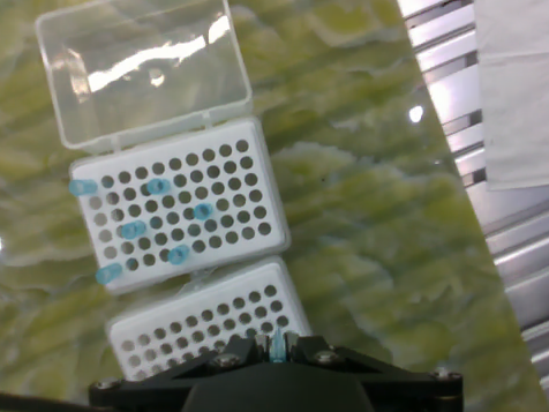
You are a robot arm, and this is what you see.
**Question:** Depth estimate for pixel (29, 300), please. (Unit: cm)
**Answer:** Roughly 40.7cm from the viewpoint.

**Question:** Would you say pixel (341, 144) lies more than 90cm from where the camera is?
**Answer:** no

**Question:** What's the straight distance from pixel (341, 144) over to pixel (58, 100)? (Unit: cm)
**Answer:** Approximately 21.2cm.

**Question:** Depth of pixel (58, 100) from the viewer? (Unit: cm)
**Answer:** Its depth is about 39.0cm.

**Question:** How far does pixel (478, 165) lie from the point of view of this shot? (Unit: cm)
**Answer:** Somewhere near 38.1cm.

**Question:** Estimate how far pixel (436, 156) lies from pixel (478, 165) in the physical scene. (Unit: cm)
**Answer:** ~3.1cm

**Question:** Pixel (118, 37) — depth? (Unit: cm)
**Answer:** 38.3cm or so.

